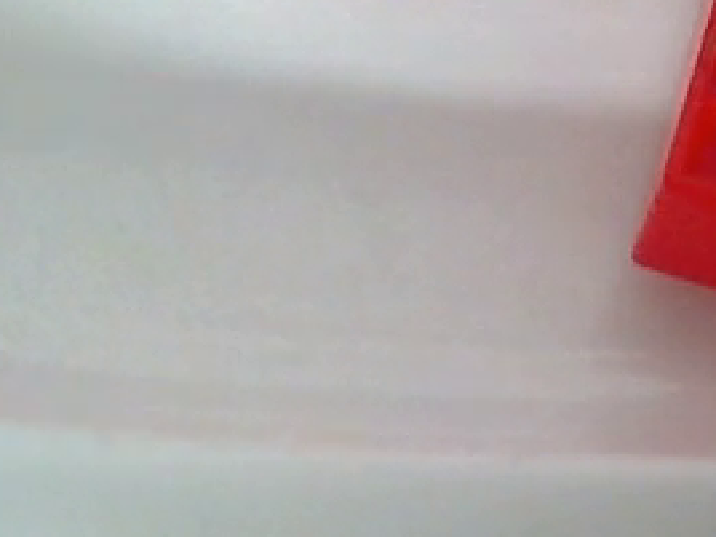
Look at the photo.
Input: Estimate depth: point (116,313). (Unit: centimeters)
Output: 10.4 cm
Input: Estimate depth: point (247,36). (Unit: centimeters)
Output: 11.3 cm
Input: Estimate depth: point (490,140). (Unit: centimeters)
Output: 10.6 cm
